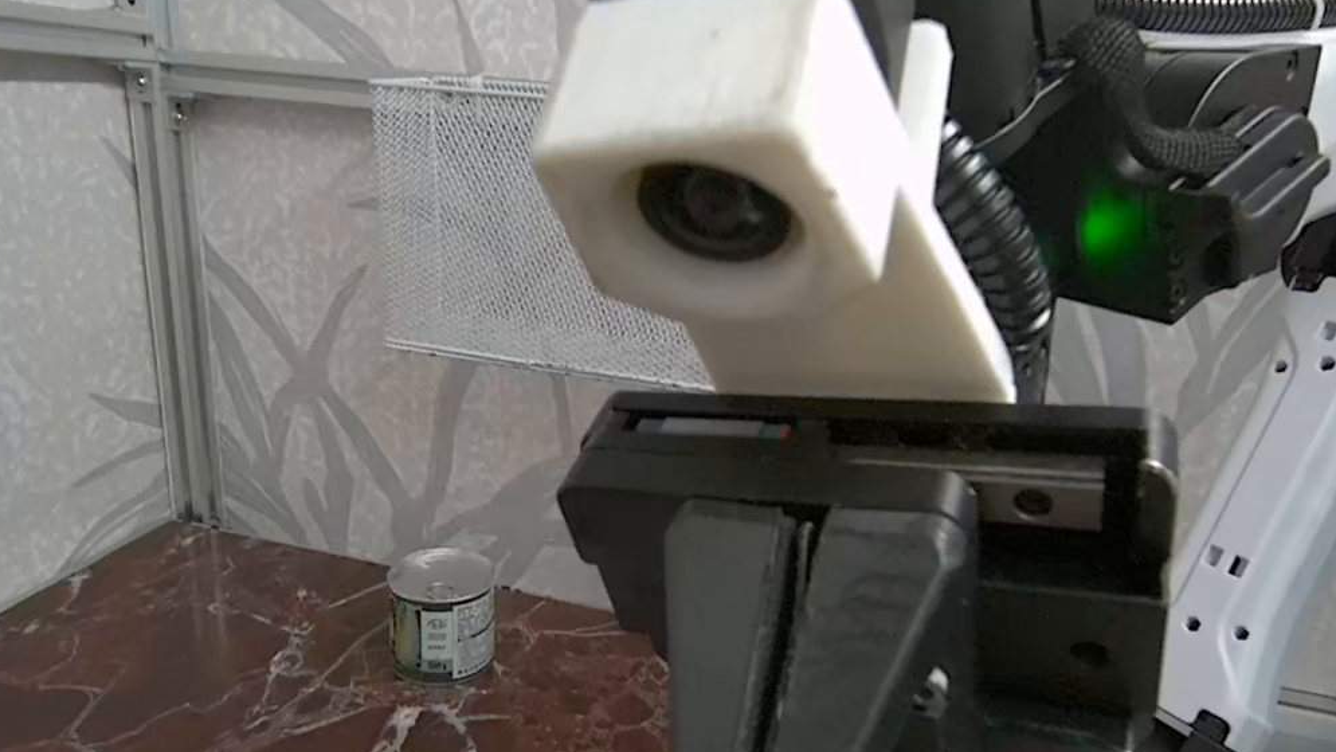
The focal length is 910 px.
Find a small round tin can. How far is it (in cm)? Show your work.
Pixel: (447, 578)
Endpoints: (394, 615), (493, 615)
Size in the image = 493 − 394 = 99 px
Real size ≈ 6.6 cm
Depth = focal length × real size ÷ size in the image = 910 × 6.6 ÷ 99 = 60.7 cm
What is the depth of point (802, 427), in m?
0.16
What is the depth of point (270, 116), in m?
0.77
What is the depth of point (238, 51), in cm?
75.9
